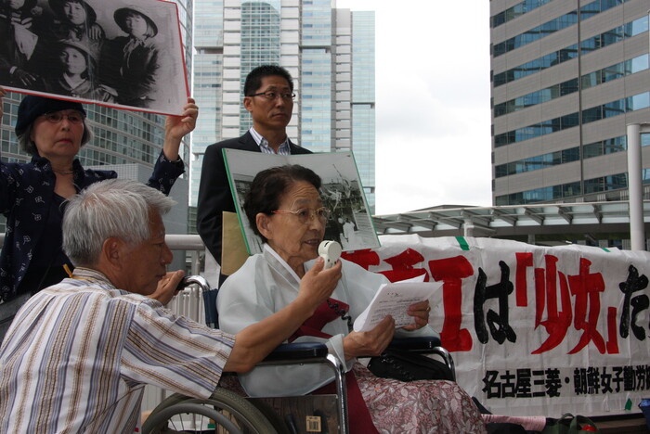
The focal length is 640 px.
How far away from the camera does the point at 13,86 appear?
2.01 meters

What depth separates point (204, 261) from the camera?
11.3ft

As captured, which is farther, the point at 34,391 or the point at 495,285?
the point at 495,285

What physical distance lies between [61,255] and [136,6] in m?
0.92

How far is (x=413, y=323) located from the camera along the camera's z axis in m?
2.18

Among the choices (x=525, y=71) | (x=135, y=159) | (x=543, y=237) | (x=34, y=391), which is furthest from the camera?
(x=525, y=71)

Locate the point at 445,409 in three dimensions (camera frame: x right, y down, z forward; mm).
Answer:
(331, 531, 1755)

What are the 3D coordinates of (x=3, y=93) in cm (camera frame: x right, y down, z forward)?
(-101, -39, 200)

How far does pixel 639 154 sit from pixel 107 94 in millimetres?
4996

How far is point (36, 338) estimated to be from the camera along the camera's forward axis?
1394 mm

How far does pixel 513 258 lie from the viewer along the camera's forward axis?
4383mm

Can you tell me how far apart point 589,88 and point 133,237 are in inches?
2097

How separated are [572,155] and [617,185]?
5.19 metres

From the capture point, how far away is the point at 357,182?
2492mm

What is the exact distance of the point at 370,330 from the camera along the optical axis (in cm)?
191

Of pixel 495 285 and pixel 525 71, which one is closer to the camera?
pixel 495 285

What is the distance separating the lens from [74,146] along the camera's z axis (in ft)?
7.18

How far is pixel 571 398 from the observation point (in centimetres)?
448

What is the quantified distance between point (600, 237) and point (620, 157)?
972 inches

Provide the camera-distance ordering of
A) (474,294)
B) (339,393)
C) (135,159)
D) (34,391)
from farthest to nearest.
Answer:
(135,159) > (474,294) > (339,393) > (34,391)

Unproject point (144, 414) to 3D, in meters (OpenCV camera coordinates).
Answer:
(-0.85, 0.93, 3.01)

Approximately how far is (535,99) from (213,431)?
56.8 m

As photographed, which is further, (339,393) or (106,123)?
(106,123)
